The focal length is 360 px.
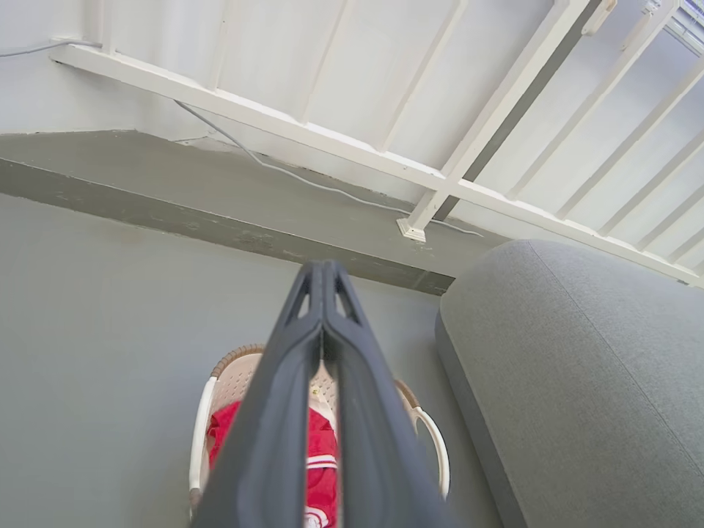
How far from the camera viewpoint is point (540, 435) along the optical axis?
0.503m

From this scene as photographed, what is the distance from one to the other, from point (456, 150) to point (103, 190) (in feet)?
2.525

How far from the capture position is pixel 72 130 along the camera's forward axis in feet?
2.188

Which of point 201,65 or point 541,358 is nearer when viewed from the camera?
point 541,358

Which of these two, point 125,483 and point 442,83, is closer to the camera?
point 125,483

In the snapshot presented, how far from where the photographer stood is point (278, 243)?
765 mm

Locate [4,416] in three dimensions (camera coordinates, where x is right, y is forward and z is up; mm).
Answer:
(-413, 370, -185)

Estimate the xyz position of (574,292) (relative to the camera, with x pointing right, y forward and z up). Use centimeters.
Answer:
(32.1, 55.5, -4.0)

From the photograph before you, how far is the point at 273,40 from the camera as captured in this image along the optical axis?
2.390 ft

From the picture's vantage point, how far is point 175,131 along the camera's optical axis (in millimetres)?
826

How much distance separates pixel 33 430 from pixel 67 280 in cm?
24.0

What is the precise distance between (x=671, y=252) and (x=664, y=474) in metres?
1.138

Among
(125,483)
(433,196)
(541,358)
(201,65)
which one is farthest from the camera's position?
(433,196)

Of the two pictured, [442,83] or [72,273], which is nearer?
[72,273]

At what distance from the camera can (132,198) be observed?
2.071 ft

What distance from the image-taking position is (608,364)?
47.8 centimetres

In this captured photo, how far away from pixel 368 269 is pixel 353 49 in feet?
1.607

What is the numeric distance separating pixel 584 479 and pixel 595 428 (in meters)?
0.061

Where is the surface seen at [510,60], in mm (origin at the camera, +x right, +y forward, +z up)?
(355, 825, 460)

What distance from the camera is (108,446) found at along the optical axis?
0.407 m

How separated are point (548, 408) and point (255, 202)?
64.0 centimetres

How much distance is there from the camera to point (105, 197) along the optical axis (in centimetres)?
61.8

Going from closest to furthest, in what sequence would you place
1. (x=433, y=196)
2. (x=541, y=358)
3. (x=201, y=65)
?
(x=541, y=358) → (x=201, y=65) → (x=433, y=196)
